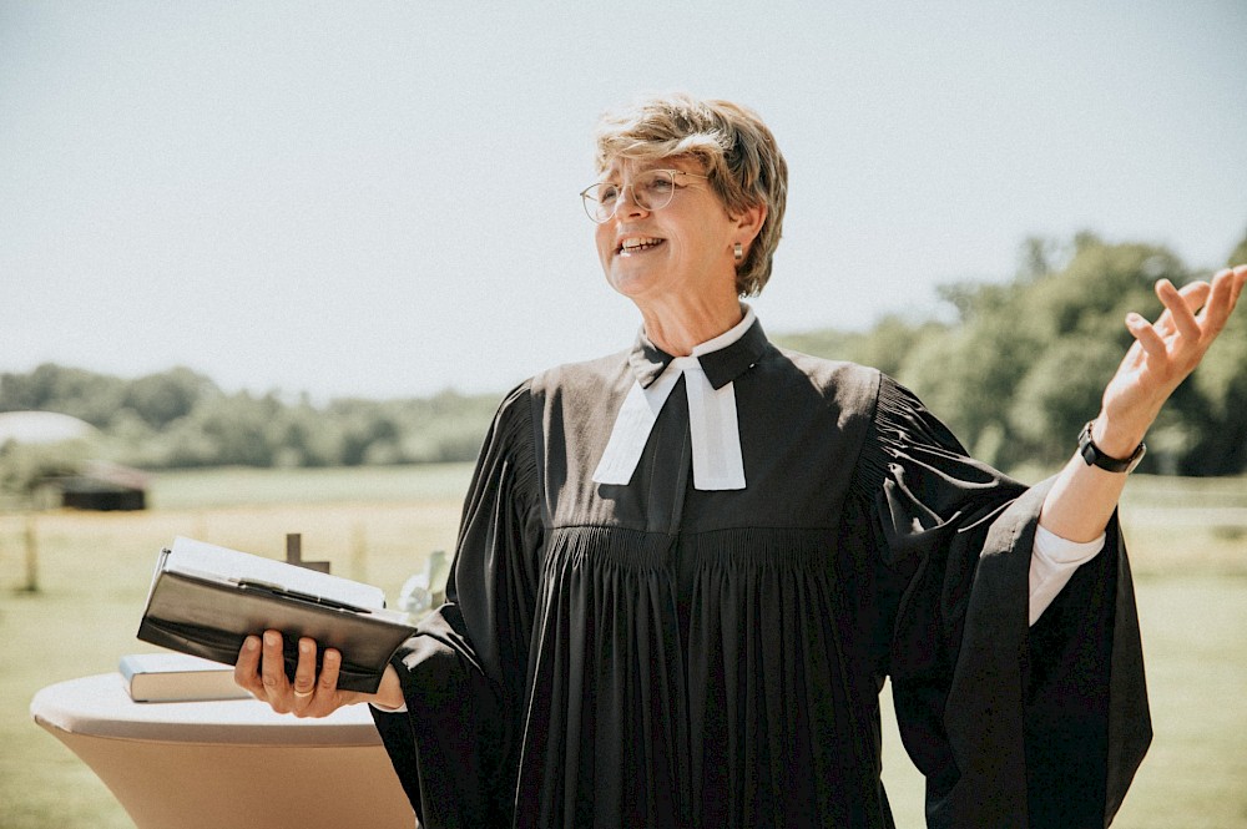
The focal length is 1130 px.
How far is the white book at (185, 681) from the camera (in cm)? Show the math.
Edge pixels: (119, 662), (250, 697)
True size ≈ 21.6 cm
Size in pixels = √((250 - 119)² + (697 - 662)²) = 136 px
Distance = focal length × true size / size in pixels = 1130 × 21.6 / 136 = 179.5 cm
